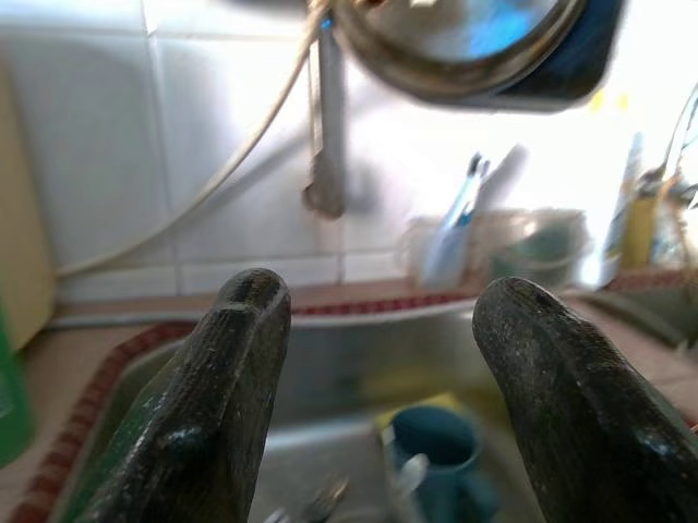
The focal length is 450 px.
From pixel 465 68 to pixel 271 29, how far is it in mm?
201

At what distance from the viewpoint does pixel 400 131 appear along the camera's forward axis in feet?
1.68

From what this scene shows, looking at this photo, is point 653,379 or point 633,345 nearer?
point 653,379

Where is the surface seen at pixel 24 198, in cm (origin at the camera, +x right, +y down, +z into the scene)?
(-29.1, -5.2, 39.0)

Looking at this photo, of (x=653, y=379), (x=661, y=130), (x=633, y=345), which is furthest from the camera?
(x=661, y=130)

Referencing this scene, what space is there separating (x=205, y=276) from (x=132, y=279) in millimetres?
78

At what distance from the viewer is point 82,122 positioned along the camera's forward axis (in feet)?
1.42

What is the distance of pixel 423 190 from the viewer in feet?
1.77

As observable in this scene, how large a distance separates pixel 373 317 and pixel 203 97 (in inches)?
11.39

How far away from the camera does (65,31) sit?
1.347 ft

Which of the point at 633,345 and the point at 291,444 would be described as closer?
the point at 633,345

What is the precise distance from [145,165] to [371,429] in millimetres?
380

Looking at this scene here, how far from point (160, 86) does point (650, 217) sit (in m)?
0.63

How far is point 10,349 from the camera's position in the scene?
0.26 metres

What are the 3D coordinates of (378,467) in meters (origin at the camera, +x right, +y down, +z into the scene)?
(0.029, 0.223, 0.462)

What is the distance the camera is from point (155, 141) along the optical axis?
454mm

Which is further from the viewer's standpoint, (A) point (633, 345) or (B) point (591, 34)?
(B) point (591, 34)

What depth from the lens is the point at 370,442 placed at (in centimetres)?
49.1

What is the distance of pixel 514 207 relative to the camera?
579 mm

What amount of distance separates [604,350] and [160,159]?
47.3cm

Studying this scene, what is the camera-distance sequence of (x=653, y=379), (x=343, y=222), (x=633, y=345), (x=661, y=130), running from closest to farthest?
(x=653, y=379), (x=633, y=345), (x=343, y=222), (x=661, y=130)

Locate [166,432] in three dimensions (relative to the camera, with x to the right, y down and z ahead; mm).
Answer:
(-24, 22, 56)

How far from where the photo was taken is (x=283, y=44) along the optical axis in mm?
454
